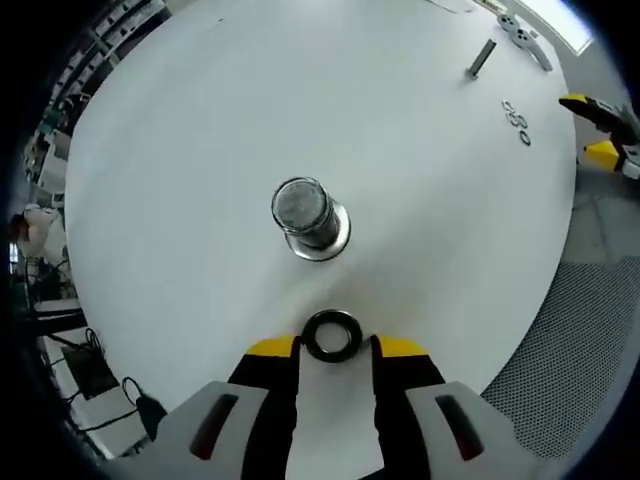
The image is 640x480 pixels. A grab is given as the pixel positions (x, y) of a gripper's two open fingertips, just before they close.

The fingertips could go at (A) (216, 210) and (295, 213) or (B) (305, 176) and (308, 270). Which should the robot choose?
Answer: B

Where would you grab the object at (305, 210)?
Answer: [[276, 249], [347, 193]]

